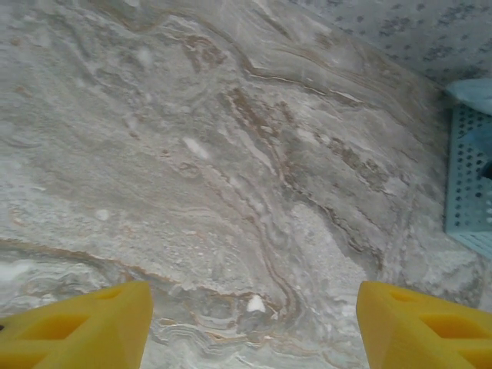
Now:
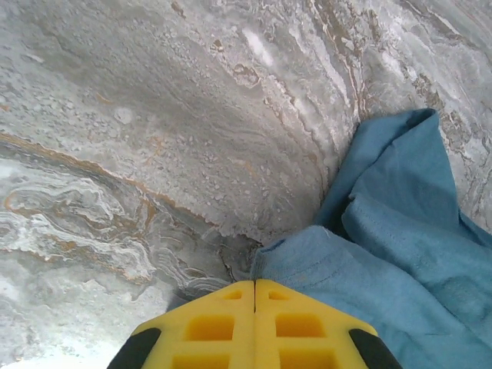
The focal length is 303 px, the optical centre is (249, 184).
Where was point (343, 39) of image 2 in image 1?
[262, 127]
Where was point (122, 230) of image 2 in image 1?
hidden
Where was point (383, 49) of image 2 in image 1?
[297, 126]
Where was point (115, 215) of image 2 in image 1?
[102, 286]
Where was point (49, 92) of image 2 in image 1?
[50, 209]
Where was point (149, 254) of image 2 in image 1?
hidden
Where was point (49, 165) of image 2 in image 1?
[53, 258]
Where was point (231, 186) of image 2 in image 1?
[187, 251]
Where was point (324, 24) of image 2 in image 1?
[246, 120]
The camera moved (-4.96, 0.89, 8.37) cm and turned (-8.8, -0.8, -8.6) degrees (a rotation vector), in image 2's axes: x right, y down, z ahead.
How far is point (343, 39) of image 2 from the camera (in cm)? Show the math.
Same point in image 1: (262, 127)
Lens distortion: small
Corrected for the turn = (262, 127) rotated by (8.8, 0.8, 8.6) degrees = (279, 80)
Shift in x = 279 - 343 = -64 px
Pixels from centre = 279 - 249 = 30 px
Depth = (focal length * move right - pixels from centre * move ahead) / shift = (303 * (-4.96) - 30 * 8.37) / (-64) = (-1502.88 - 251.1) / (-64) = -1753.98 / (-64) = 27.4 cm
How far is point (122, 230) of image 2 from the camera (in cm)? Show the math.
Same point in image 1: hidden, so can't triangulate
Depth ~ 18.7 cm
